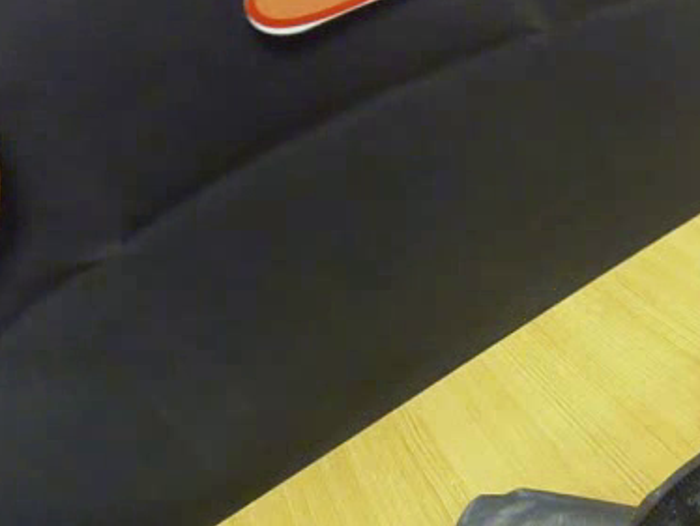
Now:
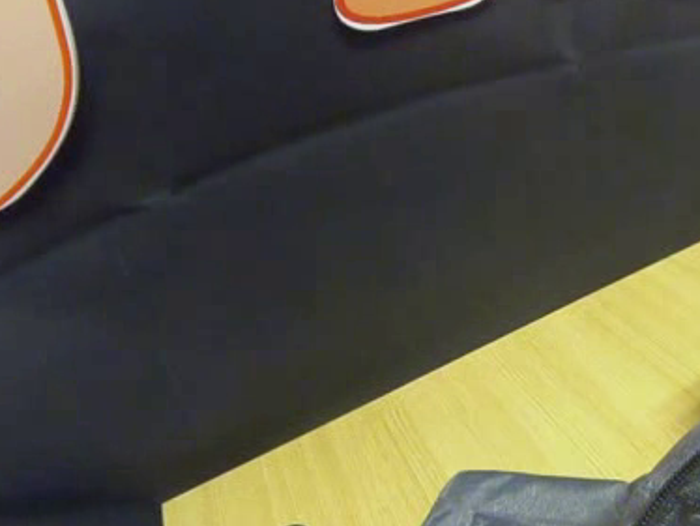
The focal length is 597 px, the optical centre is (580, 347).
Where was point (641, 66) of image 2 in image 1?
[619, 24]
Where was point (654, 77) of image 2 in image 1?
[637, 35]
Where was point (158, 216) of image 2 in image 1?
[116, 266]
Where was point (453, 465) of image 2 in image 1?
[474, 479]
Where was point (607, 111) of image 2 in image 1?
[589, 78]
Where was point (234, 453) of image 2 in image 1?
[255, 483]
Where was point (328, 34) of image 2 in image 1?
[248, 46]
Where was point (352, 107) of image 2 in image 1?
[296, 118]
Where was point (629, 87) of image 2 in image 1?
[610, 48]
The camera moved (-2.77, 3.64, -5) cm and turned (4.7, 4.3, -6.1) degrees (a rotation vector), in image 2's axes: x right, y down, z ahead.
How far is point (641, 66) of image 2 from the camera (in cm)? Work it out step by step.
Same point in image 1: (619, 24)
Lens distortion: too large to triangulate
Estimated depth ≈ 50.3 cm
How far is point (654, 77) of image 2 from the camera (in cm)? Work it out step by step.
Same point in image 1: (637, 35)
Lens distortion: too large to triangulate
Estimated depth ≈ 51.9 cm
